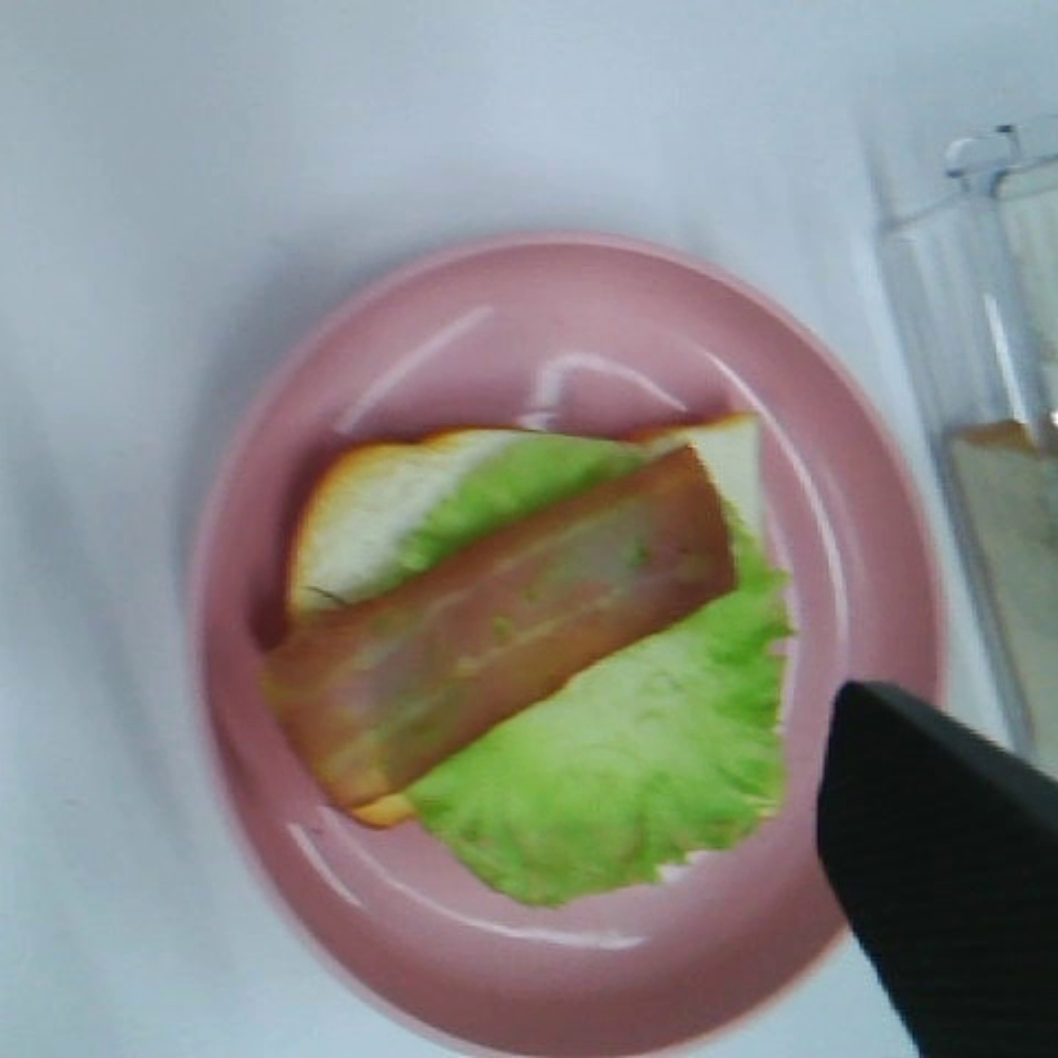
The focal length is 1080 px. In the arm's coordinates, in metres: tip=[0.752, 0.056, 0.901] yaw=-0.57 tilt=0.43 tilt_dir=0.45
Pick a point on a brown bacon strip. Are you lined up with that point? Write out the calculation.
Brown bacon strip: pixel (499, 618)
Spot straight below the gripper: (244, 606)
Offset right in the picture ≈ 0.058 m
Offset up in the picture ≈ -0.001 m
Picture right, in the arm's axes = (cos(yaw), sin(yaw)) = (cos(-0.57), sin(-0.57)) = (0.842, -0.540)
Picture up, in the arm's axes = (-sin(yaw), cos(yaw)) = (0.540, 0.842)
Move = offset right · picture right + offset up · picture up = 0.058 · (0.842, -0.540) + (-0.001) · (0.540, 0.842) = (0.048, -0.032) m
Goal = tip + move = (0.752, 0.056) + (0.048, -0.032) = (0.800, 0.024) m
Distance to move = √(0.048² + (-0.032)²) = 0.058 m
Lined up (within 0.02 m)? 0.058 ≥ 0.02, so no
